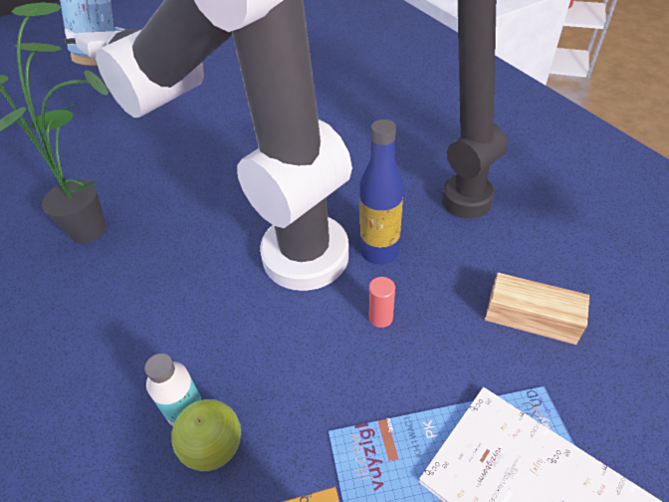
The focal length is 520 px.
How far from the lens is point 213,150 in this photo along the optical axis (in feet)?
3.300

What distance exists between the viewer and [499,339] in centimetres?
70.7

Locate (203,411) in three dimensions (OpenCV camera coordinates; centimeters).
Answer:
(-14.7, 18.0, 57.9)

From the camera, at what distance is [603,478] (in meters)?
0.573

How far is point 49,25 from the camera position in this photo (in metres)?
1.413

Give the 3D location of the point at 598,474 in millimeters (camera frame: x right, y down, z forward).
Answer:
(286, 242, 576)

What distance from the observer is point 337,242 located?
78.7cm

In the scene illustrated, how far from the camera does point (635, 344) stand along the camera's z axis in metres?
0.694

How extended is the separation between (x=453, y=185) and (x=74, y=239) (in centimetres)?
63.3

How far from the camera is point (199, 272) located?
31.69 inches

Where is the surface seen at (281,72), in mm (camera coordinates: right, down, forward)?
(-56, -187, 543)

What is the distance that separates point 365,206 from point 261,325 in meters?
0.223

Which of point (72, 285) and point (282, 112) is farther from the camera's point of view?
point (72, 285)

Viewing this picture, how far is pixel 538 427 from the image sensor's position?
61.2 cm

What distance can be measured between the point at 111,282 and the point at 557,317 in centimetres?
64.4

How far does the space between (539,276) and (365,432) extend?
350 mm

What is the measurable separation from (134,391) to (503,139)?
2.064 ft

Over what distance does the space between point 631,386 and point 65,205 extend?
33.03 inches

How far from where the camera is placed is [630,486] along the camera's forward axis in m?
0.567
